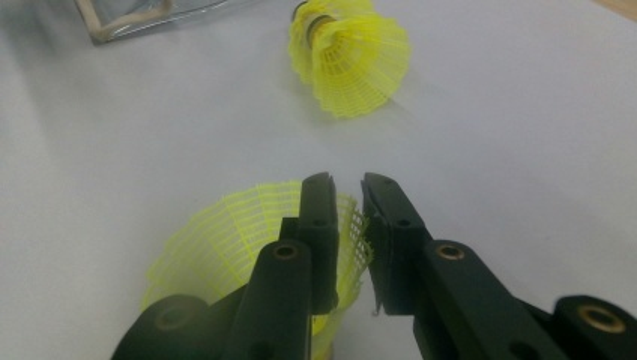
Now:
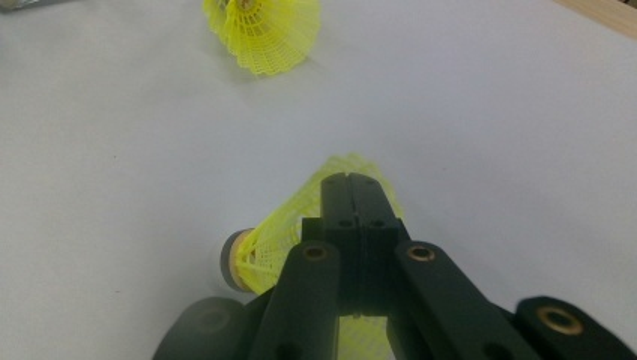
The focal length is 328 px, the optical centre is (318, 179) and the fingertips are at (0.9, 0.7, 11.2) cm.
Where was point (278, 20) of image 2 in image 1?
[360, 59]
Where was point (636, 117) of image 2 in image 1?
out of view
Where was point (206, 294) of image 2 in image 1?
out of view
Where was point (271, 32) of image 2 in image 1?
[351, 71]
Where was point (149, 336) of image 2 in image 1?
out of view
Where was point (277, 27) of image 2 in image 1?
[358, 66]
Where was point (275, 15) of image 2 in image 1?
[357, 54]
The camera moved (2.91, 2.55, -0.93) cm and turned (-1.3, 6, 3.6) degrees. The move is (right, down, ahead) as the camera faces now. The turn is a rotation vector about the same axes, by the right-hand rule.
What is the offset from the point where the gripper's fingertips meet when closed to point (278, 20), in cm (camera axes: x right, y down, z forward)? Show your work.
In image 1: (360, 59)
Lens distortion: small
Corrected for the turn = (360, 59) rotated by (1.3, -6, -3.6) degrees = (318, 50)
Parallax in x = 318 - 278 = 40 px
Pixels from centre = 318 - 318 = 0 px
Depth = (focal length * move right - pixels from centre * move ahead) / parallax = (328 * 2.91 - 0 * (-0.93)) / 40 = (954.48 - 0) / 40 = 954.48 / 40 = 23.9 cm
Right of the camera = (x - centre x) * depth / focal length = (278 - 318) * 23.9 / 328 = -2.9 cm
Down from the camera = (y - centre y) * depth / focal length = (20 - 179) * 23.9 / 328 = -11.6 cm
Offset = (right, down, depth) - fingertips = (-2.9, -11.6, 23.9) - (0.9, 0.7, 11.2) = (-3.8, -12.3, 12.7) cm
Would the fingertips close on that exact spot? no
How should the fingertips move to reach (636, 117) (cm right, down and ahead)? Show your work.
In image 1: out of view, so can't triangulate
Depth ~ 21.7 cm
Right of the camera ~ 21.2 cm
Down from the camera ~ -4.1 cm
Offset = (right, down, depth) - fingertips = (21.2, -4.1, 21.7) - (0.9, 0.7, 11.2) = (20.3, -4.8, 10.5) cm
Would the fingertips close on that exact spot? no
